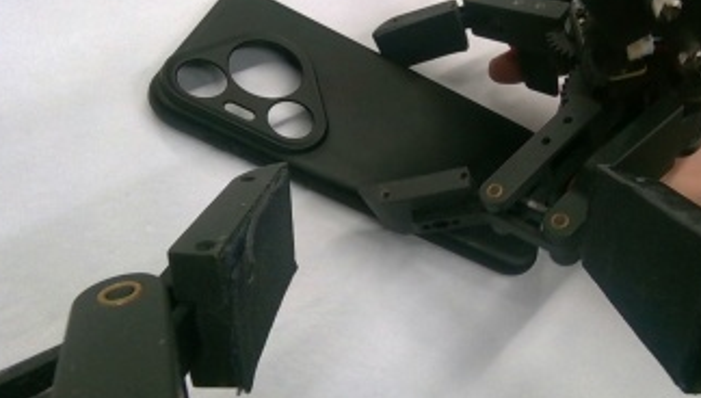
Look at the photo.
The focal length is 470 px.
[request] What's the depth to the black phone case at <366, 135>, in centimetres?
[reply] Its depth is about 19 centimetres.
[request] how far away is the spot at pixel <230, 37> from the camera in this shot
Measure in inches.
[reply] Approximately 8 inches.
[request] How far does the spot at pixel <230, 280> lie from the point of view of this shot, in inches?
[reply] 3 inches, roughly.
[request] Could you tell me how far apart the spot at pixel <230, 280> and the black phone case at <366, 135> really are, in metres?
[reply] 0.13 metres
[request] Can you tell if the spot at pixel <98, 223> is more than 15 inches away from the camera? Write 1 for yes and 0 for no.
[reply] 0
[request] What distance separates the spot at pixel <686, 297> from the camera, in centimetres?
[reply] It's about 7 centimetres away.
